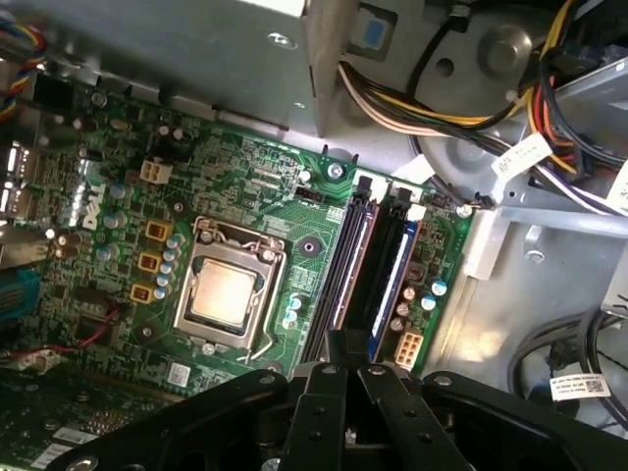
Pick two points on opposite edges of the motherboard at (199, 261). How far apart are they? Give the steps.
Actual size ≈ 24.4 cm
Endpoints: (8, 217), (438, 318)
Size in pixels = sqrt((438 - 8)^2 + (318 - 217)^2) = 442 px
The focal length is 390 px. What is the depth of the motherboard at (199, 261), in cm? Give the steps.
Depth = focal length * actual size / size in pixels = 390 * 24.4 / 442 = 21.5 cm
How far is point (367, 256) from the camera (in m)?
0.20
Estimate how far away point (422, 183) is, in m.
0.21
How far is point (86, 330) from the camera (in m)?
0.22
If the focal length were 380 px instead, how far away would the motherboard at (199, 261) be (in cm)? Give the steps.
Depth = focal length * actual size / size in pixels = 380 * 24.4 / 442 = 21.0 cm
